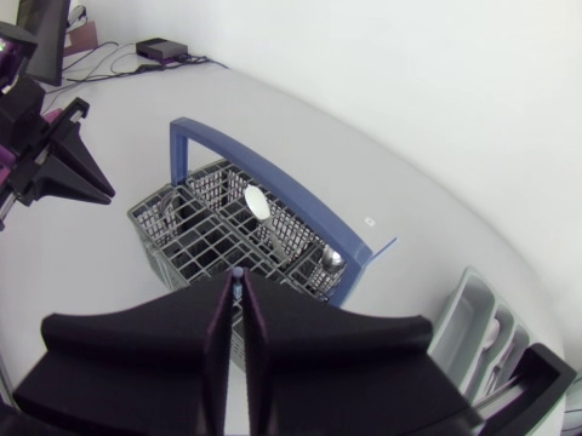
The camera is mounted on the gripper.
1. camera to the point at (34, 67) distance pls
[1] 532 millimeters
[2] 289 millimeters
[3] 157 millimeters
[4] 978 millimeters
[1]
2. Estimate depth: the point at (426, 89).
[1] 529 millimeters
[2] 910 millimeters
[1]
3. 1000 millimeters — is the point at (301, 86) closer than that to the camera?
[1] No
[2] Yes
[2]
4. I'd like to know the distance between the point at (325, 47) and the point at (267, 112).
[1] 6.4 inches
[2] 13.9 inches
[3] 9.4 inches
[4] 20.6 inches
[3]
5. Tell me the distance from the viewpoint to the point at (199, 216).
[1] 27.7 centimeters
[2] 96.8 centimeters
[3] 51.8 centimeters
[1]
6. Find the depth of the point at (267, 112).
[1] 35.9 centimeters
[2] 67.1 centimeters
[2]
